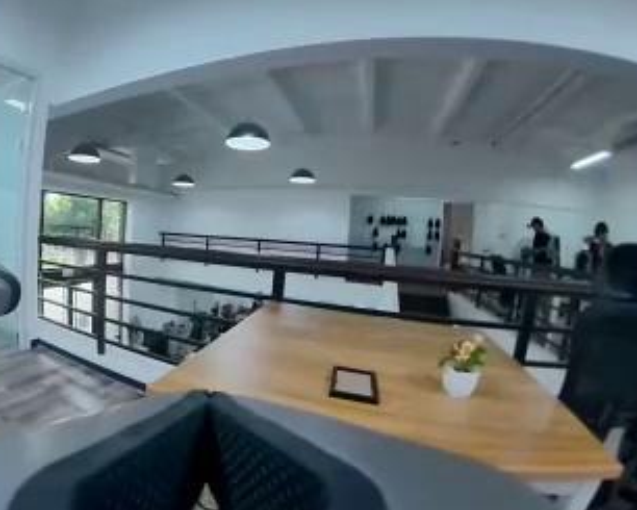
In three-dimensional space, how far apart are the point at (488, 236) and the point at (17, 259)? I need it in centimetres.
734.2
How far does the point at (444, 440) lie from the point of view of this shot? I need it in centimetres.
59.2
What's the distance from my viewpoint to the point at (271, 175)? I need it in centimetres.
623.3
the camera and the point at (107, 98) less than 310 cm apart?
yes
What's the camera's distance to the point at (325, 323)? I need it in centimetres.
129.6
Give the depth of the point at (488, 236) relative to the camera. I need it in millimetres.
6341
